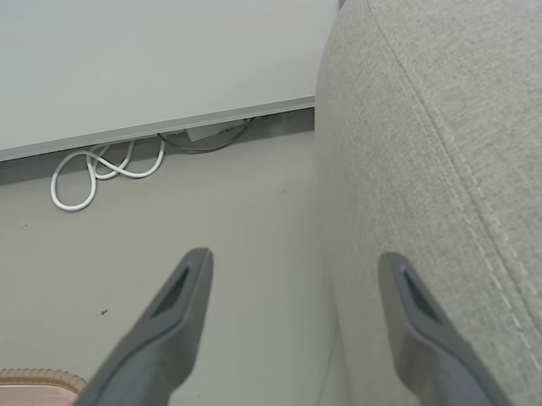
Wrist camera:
viewer distance to the surface at (177, 44) ... 62.0 cm.
viewer distance to the surface at (112, 112) ... 68.0 cm.
viewer distance to the surface at (181, 320) ... 8.2 cm.
viewer distance to the surface at (180, 242) ... 60.9 cm.
